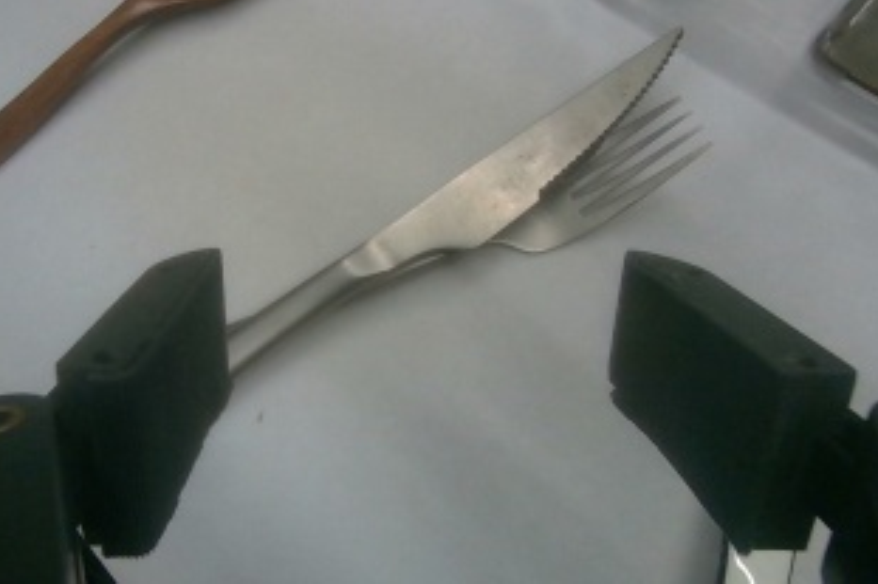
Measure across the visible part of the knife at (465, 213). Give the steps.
Actual size ≈ 2.0 cm
Edges: (446, 185), (484, 241)
Size in pixels = sqrt((484 - 446)^2 + (241 - 185)^2) = 68 px
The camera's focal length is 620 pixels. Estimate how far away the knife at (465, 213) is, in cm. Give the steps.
Depth = focal length * actual size / size in pixels = 620 * 2.0 / 68 = 18.2 cm
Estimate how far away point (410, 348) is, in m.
0.182
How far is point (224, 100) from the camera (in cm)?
21.8
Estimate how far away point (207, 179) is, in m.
0.207
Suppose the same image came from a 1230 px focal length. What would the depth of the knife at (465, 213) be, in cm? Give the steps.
Depth = focal length * actual size / size in pixels = 1230 * 2.0 / 68 = 36.2 cm
